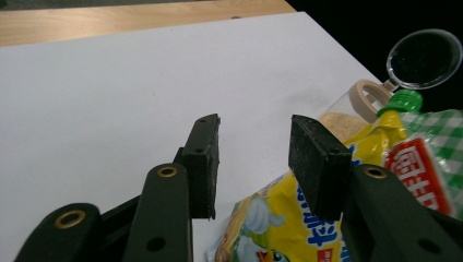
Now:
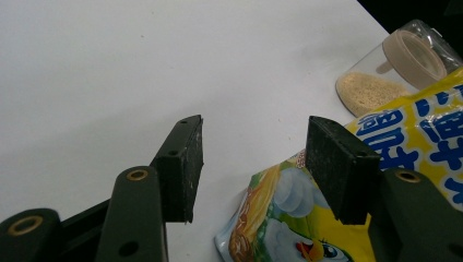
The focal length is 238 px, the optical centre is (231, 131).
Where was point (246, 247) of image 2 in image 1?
[225, 257]
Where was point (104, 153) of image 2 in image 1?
[123, 187]
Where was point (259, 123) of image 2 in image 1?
[245, 160]
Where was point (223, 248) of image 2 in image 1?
[211, 260]
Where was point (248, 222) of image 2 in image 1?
[228, 239]
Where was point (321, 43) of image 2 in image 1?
[304, 87]
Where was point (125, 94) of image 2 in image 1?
[139, 140]
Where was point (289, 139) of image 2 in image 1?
[272, 172]
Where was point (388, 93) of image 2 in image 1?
[356, 132]
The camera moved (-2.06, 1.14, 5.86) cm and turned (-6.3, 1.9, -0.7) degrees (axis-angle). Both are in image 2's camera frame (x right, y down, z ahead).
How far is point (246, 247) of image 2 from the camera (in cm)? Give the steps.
In image 1: (225, 257)
Lens distortion: small
Without the rotation = (225, 257) rotated by (6.3, -1.9, 0.7) degrees = (216, 225)
Disparity in x = 216 - 246 = -30 px
Pixels from centre = 216 - 231 = -15 px
Depth = (focal length * move right - pixels from centre * move ahead) / disparity = (238 * (-2.06) - (-15) * 5.86) / (-30) = (-490.28 - (-87.9)) / (-30) = -402.38 / (-30) = 13.4 cm
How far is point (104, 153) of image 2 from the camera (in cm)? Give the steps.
In image 1: (123, 187)
Lens distortion: small
Without the rotation = (123, 187) rotated by (6.3, -1.9, 0.7) degrees = (115, 159)
Disparity in x = 115 - 104 = 11 px
Pixels from centre = 115 - 231 = -116 px
Depth = (focal length * move right - pixels from centre * move ahead) / disparity = (238 * (-2.06) - (-116) * 5.86) / 11 = (-490.28 - (-679.76)) / 11 = 189.48 / 11 = 17.2 cm
